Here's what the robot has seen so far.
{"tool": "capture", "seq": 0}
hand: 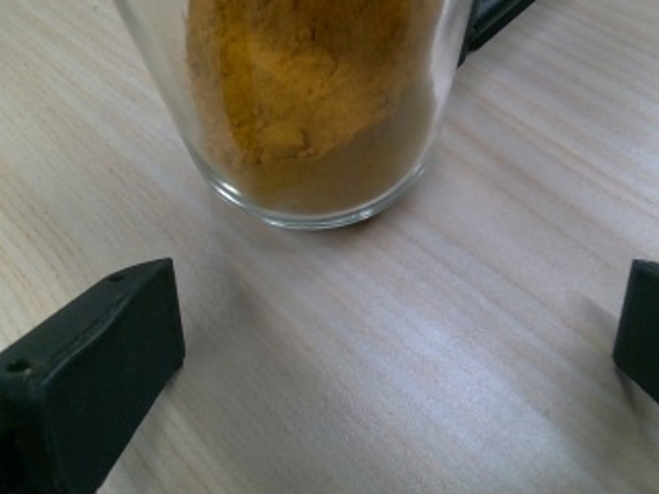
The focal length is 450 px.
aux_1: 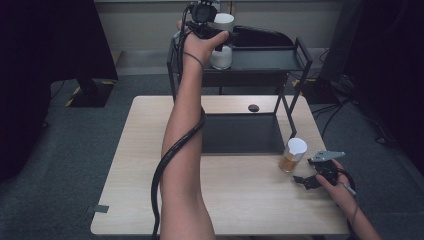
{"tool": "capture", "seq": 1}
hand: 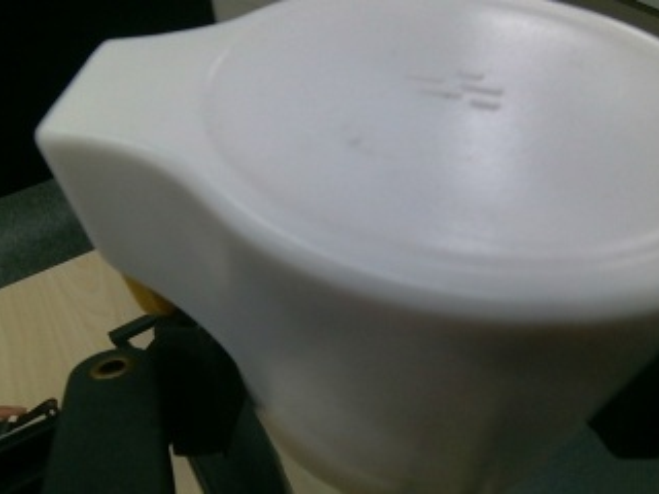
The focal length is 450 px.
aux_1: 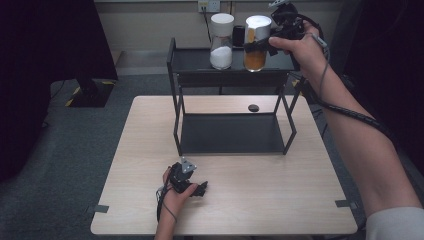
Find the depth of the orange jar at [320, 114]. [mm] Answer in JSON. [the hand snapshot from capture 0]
{"estimate_mm": 96}
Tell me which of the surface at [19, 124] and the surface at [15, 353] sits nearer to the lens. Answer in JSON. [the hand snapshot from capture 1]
{"estimate": "surface at [15, 353]"}
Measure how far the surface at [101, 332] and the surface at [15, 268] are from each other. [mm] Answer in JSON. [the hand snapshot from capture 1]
{"estimate_mm": 1160}
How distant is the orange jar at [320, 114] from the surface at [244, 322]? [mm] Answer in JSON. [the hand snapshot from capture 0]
{"estimate_mm": 65}
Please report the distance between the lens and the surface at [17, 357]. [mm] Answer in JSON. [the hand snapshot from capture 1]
{"estimate_mm": 496}
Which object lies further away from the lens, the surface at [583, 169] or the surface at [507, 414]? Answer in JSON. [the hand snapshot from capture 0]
{"estimate": "surface at [583, 169]"}
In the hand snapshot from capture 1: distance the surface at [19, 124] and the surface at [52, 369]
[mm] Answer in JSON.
{"estimate_mm": 1087}
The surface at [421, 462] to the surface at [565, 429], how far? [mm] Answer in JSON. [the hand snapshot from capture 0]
{"estimate_mm": 39}
